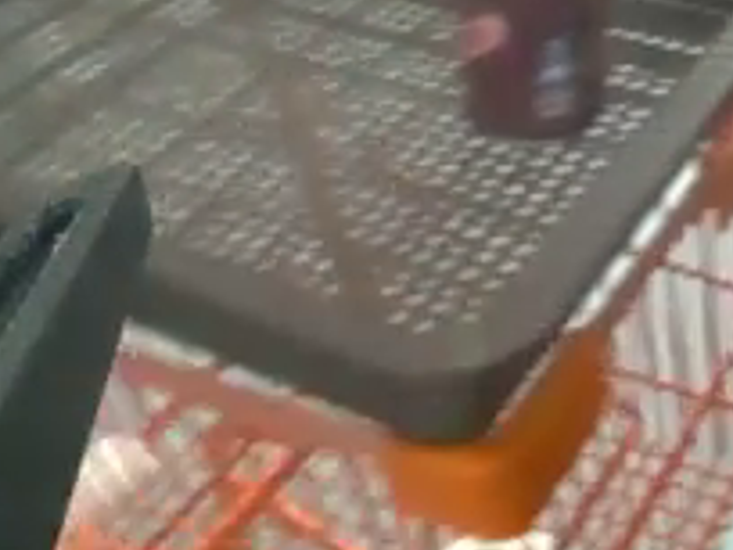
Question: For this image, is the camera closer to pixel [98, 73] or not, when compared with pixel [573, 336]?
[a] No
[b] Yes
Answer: [a]

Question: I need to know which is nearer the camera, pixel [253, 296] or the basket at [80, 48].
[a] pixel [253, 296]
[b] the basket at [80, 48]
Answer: [a]

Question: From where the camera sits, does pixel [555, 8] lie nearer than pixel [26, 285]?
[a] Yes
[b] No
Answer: [b]

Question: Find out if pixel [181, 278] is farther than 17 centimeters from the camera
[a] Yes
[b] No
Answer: [a]

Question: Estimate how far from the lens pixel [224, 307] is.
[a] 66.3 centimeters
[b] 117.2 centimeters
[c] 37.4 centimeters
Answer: [c]

